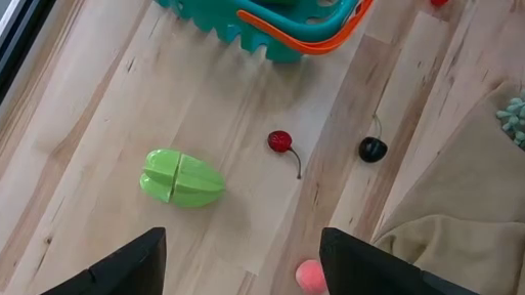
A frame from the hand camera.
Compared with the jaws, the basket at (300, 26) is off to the right.
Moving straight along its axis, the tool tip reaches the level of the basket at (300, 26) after 20.1 cm.
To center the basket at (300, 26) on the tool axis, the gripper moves 5.4 cm right and 8.7 cm up.
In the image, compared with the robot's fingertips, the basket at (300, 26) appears higher.
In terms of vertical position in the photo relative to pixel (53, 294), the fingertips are further up.
